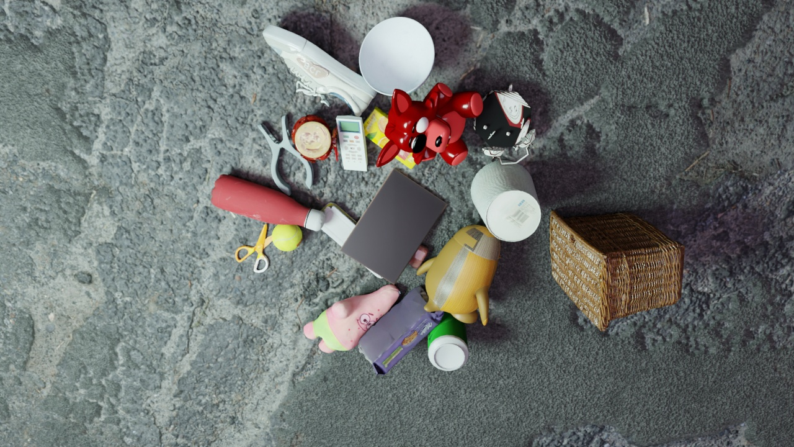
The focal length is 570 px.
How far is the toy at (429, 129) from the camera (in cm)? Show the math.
Opposite edges: (388, 112), (481, 112)
True size parallel to the image plane: about 17.6 cm
Size in the image = 481 - 388 = 93 px
Depth = focal length * true size / size in the image = 570 * 17.6 / 93 = 107.9 cm
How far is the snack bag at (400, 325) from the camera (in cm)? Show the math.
Opposite edges: (364, 356), (427, 296)
True size parallel to the image plane: about 19.4 cm
Size in the image = sqrt((427 - 364)^2 + (356 - 296)^2) = 87 px
Depth = focal length * true size / size in the image = 570 * 19.4 / 87 = 127.1 cm
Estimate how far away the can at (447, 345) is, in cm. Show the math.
Opposite edges: (447, 313), (447, 371)
True size parallel to the image plane: about 13.0 cm
Size in the image = 371 - 313 = 58 px
Depth = focal length * true size / size in the image = 570 * 13.0 / 58 = 127.8 cm
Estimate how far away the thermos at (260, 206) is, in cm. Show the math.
Opposite edges: (213, 188), (323, 223)
True size parallel to the image plane: about 24.5 cm
Size in the image = sqrt((323 - 213)^2 + (223 - 188)^2) = 115 px
Depth = focal length * true size / size in the image = 570 * 24.5 / 115 = 121.4 cm
